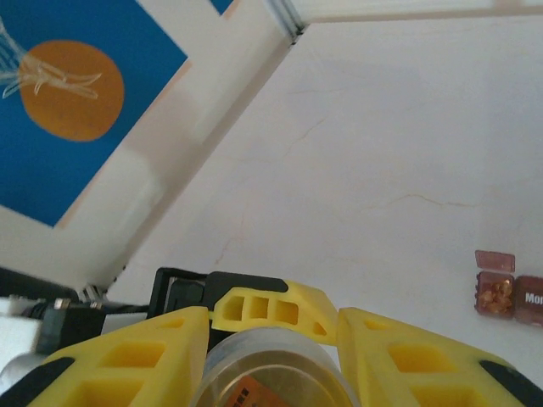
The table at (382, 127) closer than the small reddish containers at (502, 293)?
no
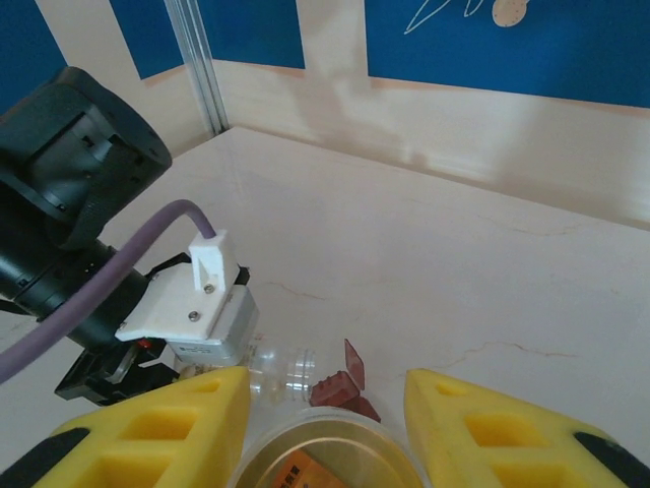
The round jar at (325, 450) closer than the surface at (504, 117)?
yes
